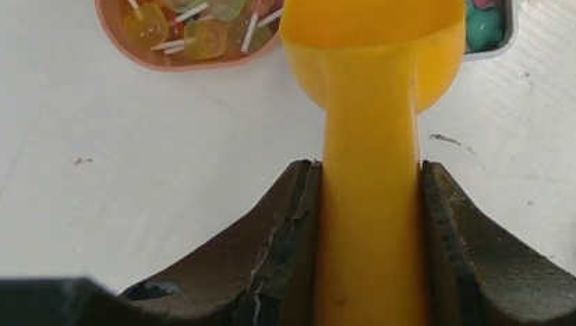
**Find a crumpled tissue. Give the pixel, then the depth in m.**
Not in frame

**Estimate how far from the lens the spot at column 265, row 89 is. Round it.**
0.35 metres

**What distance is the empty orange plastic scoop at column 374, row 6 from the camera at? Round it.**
0.15 metres

